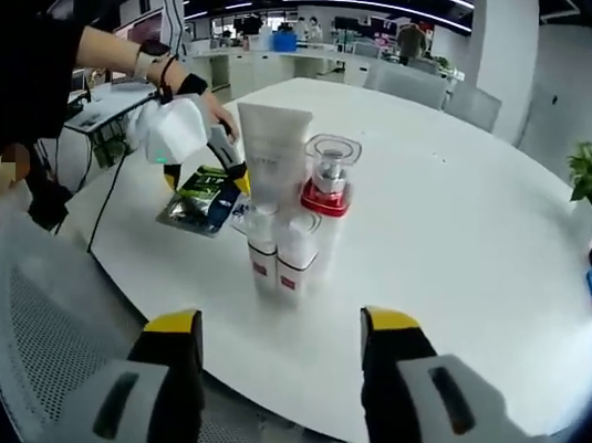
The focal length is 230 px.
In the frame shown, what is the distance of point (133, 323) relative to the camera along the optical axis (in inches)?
8.22

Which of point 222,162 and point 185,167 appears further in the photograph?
point 185,167

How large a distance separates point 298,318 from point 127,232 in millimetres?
286

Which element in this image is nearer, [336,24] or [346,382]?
[346,382]

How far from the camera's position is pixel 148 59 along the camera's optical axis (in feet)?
0.641

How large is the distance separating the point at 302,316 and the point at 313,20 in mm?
5804

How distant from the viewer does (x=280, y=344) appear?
212 mm

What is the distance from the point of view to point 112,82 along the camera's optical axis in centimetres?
53.1

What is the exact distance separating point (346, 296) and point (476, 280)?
0.207m

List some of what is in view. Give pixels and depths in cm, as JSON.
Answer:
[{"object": "table", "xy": [463, 218], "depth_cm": 34.8}]

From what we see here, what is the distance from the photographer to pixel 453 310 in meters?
0.231

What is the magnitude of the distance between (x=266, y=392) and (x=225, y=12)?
621.0 cm

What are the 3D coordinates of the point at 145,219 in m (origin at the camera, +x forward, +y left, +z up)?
(0.320, 0.242, 0.000)

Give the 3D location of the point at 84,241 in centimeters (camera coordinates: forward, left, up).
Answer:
(27.5, 35.8, -4.2)

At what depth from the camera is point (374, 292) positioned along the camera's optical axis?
0.256 meters

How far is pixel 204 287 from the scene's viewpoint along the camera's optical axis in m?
0.250

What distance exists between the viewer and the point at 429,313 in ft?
0.762

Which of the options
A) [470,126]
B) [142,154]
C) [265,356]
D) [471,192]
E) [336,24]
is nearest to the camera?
[265,356]
